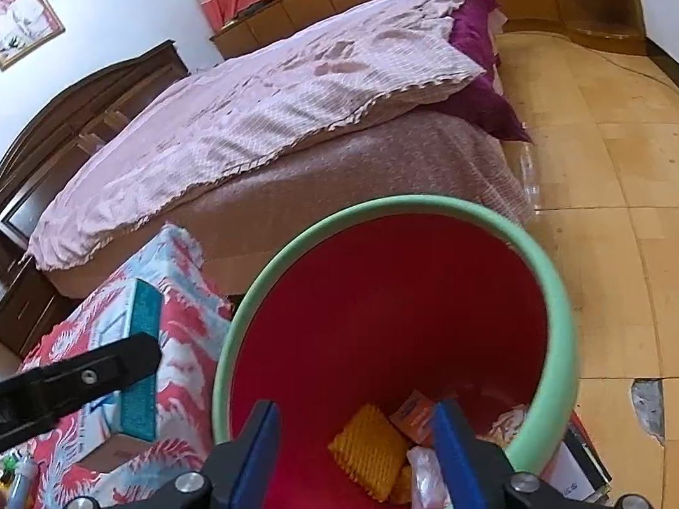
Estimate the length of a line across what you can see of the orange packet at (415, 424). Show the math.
True size ≈ 4.3 cm
Edge pixels: (406, 435), (434, 405)
Size in the image = √((434 − 406)² + (435 − 405)²) = 41 px
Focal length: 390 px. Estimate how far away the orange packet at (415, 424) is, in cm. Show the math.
Depth = focal length × true size ÷ size in the image = 390 × 4.3 ÷ 41 = 40.9 cm
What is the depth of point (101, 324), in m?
0.179
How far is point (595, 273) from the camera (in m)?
0.762
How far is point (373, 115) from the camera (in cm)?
56.0
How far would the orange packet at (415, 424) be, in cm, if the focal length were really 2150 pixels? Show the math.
Depth = focal length × true size ÷ size in the image = 2150 × 4.3 ÷ 41 = 225.5 cm
